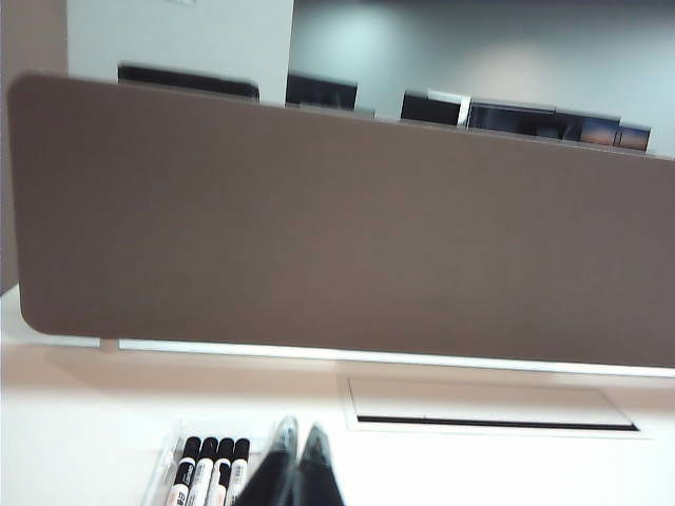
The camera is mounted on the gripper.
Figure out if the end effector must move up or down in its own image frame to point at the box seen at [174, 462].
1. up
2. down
2.
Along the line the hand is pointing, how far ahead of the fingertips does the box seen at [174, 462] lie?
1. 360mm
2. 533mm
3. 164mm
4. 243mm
4.
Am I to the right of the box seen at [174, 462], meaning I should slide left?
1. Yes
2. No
1.
